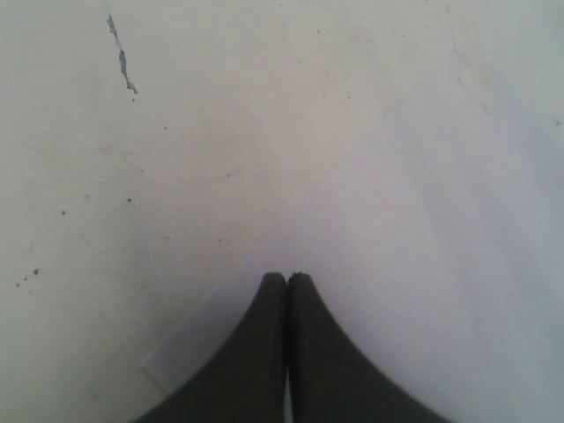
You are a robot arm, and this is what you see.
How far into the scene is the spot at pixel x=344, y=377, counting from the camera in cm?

7.1

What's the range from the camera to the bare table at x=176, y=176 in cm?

14.5

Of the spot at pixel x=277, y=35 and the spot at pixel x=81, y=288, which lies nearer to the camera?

spot at pixel x=81, y=288

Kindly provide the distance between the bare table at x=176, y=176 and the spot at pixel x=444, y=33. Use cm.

17.6

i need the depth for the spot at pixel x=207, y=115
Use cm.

15.8

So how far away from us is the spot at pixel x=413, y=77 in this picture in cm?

21.4

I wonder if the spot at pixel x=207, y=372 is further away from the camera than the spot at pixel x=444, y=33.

No.

